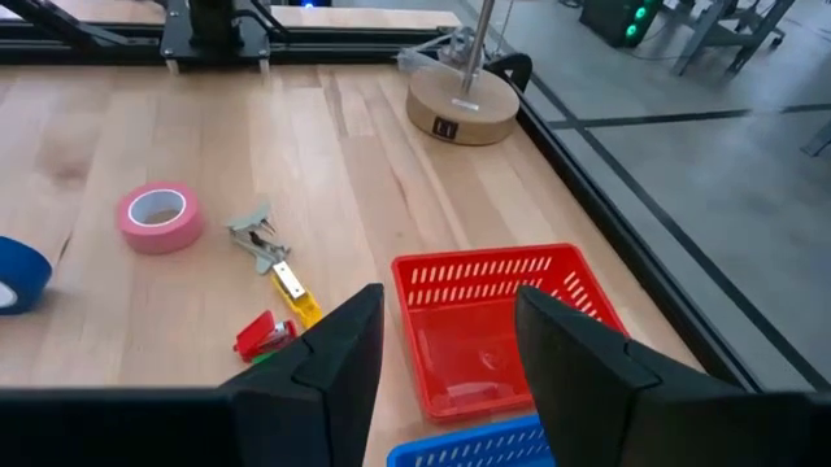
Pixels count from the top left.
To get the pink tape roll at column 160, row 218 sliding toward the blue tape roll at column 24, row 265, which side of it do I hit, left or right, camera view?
right
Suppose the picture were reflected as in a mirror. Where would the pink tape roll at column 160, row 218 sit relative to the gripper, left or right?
right
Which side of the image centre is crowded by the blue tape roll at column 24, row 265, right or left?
left
